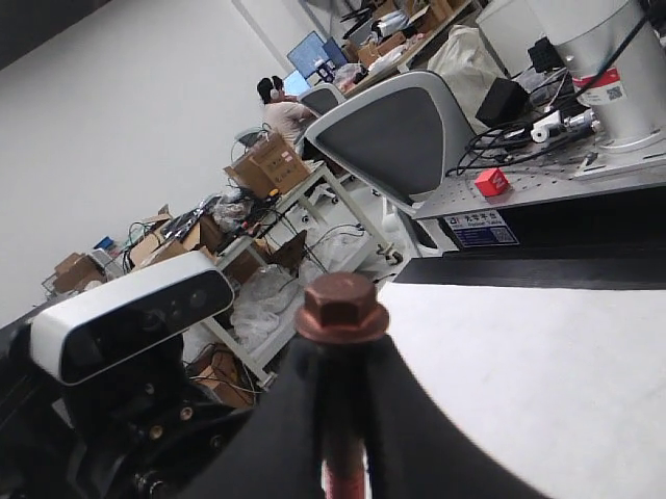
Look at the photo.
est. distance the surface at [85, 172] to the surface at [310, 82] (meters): 1.654
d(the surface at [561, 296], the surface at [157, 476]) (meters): 0.496
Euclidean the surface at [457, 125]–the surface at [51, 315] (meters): 1.013
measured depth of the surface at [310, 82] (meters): 3.707
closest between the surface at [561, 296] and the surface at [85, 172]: surface at [561, 296]
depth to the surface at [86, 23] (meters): 3.433
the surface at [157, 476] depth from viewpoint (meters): 0.211
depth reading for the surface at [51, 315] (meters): 0.214
